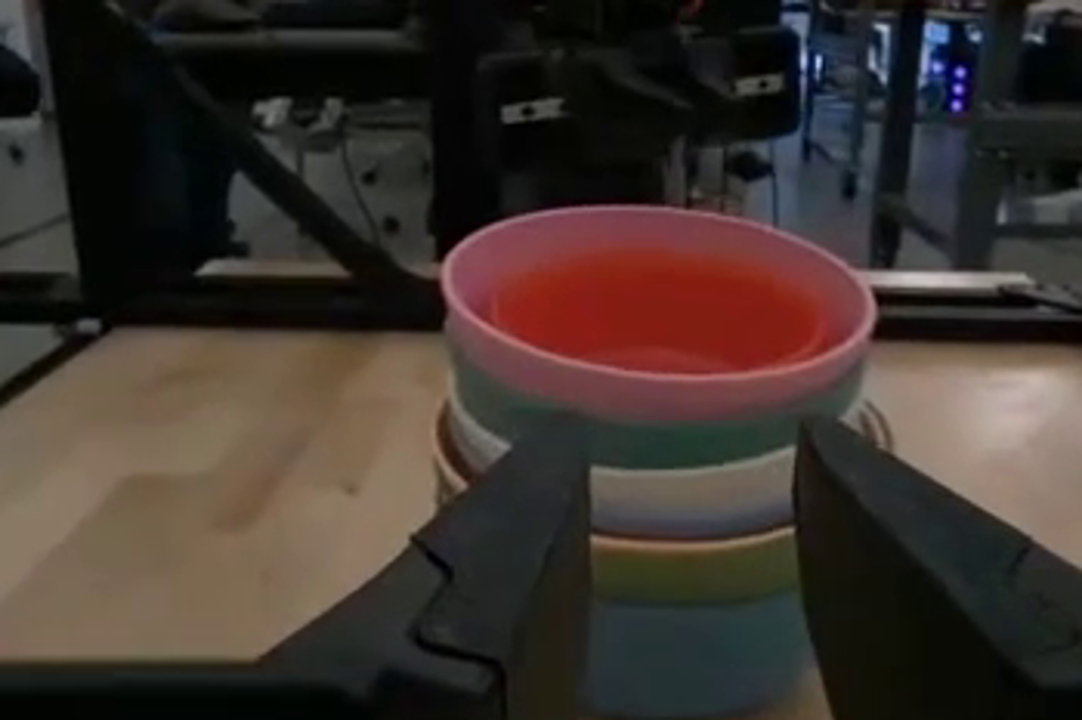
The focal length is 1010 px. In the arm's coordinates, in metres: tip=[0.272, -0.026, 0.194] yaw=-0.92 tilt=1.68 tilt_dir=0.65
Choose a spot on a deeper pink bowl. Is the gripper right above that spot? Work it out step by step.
Deeper pink bowl: pixel (619, 393)
Where the gripper would land: below the image
Offset right in the image: about 0.000 m
Offset up in the image: about 0.171 m
Image right, in the arm's axes = (cos(yaw), sin(yaw)) = (cos(-0.92), sin(-0.92)) = (0.606, -0.796)
Image up, in the arm's axes = (-sin(yaw), cos(yaw)) = (0.796, 0.606)
Move = offset right * image right + offset up * image up = 0.000 * (0.606, -0.796) + 0.171 * (0.796, 0.606) = (0.136, 0.104) m
Target = tip + move = (0.272, -0.026) + (0.136, 0.104) = (0.408, 0.078) m
Distance to move = sqrt(0.136^2 + 0.104^2) = 0.171 m
Lined up (within 0.02 m)? 0.171 >= 0.02, so no
